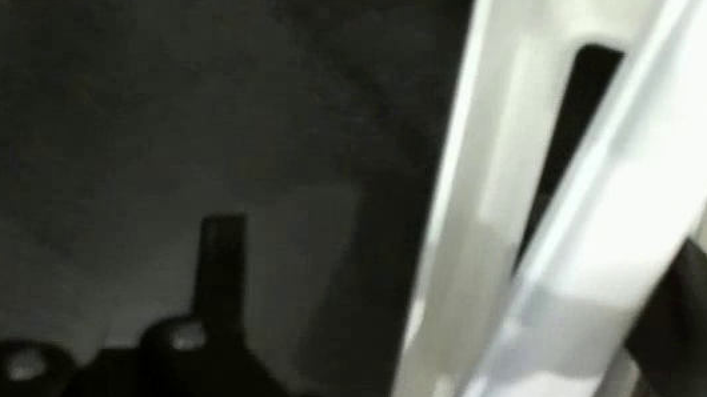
<question>How far apart are point (291, 216) and point (223, 299) in real space, point to point, in inches?</question>
<answer>I get 3.8 inches.</answer>
<question>closest to cam between point (142, 168) and point (223, 299)?</question>
<answer>Point (223, 299) is closest.</answer>
<question>Tell me the distance from the viewpoint to the dark counter at (52, 21). In inches, please.</question>
<answer>I'd say 8.1 inches.</answer>
<question>Tell me the distance from the camera to point (363, 305). In inches, please.</question>
<answer>Point (363, 305) sits about 9.5 inches away.</answer>
<question>depth check: point (700, 92) vs point (148, 127), which is farther</question>
<answer>My answer is point (148, 127).</answer>
